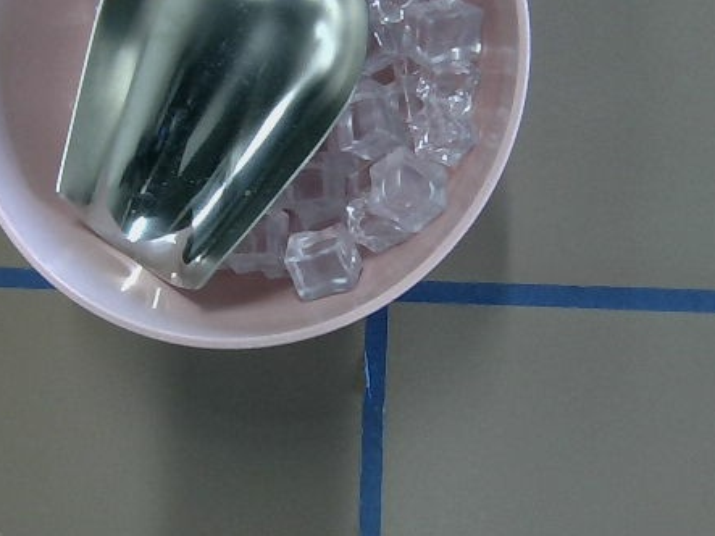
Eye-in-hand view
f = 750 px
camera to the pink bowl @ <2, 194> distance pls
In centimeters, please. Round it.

Approximately 26 cm.

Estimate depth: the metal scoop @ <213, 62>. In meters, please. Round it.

Approximately 0.26 m.

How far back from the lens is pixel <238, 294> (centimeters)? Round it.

Approximately 30 cm.

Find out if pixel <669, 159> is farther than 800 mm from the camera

No.

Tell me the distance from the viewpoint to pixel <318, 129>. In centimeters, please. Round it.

Approximately 26 cm.

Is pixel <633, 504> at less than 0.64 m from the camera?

Yes.

